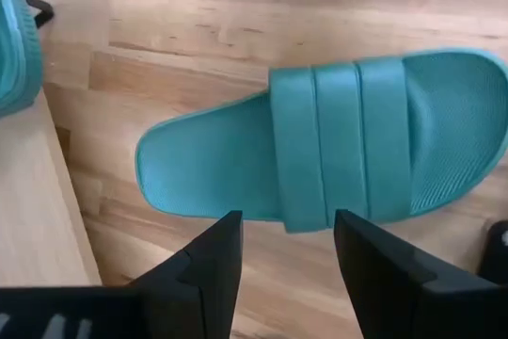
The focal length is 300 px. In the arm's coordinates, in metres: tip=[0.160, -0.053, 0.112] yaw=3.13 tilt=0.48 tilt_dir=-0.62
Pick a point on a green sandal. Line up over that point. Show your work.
Green sandal: at (333, 141)
Going straight down, the gripper lands at: (331, 192)
Offset right in the picture ≈ 0.001 m
Offset up in the picture ≈ 0.030 m
Picture right, in the arm's axes = (cos(yaw), sin(yaw)) = (cos(3.13), sin(3.13)) = (-1.000, 0.012)
Picture up, in the arm's axes = (-sin(yaw), cos(yaw)) = (-0.012, -1.000)
Move = offset right × picture right + offset up × picture up = 0.001 × (-1.000, 0.012) + 0.030 × (-0.012, -1.000) = (-0.001, -0.030) m
New position = tip + move = (0.160, -0.053) + (-0.001, -0.030) = (0.159, -0.083) m
Length of the move = √((-0.001)² + (-0.030)²) = 0.030 m
Lined up before the move (within 0.02 m)? 0.030 ≥ 0.02, so no
